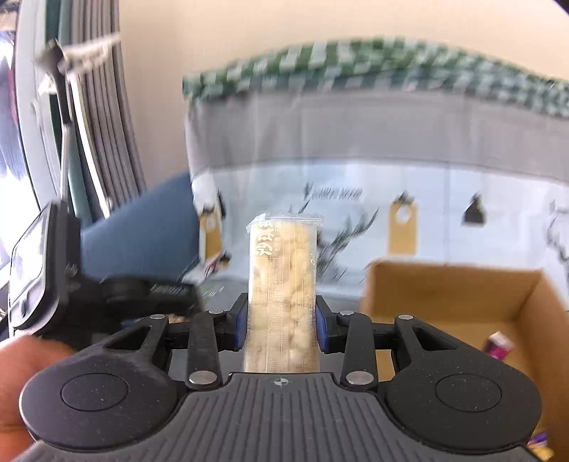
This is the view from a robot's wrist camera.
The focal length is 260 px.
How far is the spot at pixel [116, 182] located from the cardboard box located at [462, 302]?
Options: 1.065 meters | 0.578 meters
1.065 meters
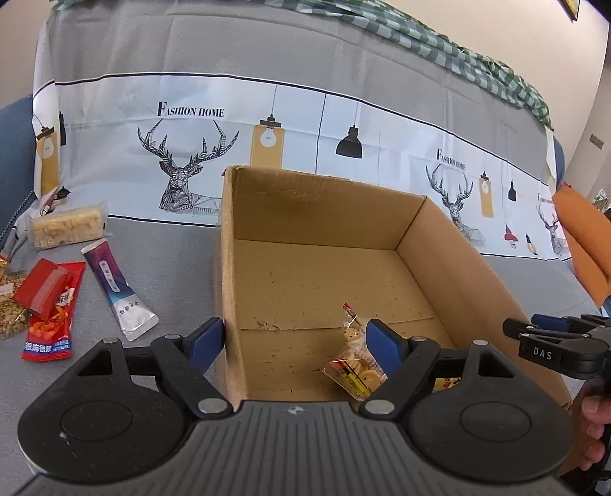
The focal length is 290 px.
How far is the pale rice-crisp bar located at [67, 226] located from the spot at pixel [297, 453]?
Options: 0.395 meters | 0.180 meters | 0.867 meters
0.395 meters
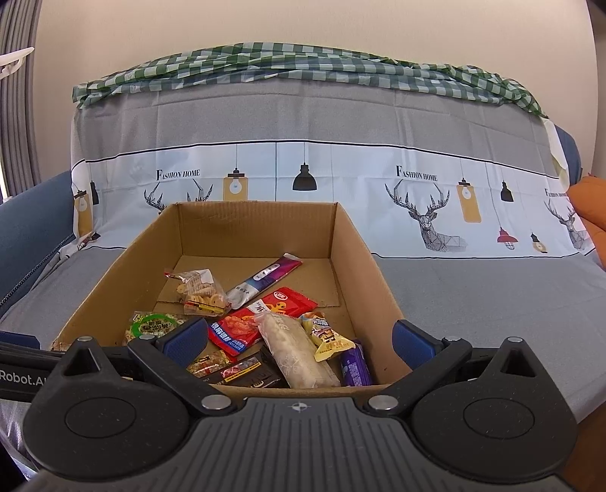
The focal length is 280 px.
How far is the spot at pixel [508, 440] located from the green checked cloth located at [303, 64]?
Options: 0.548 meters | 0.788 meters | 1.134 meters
0.788 meters
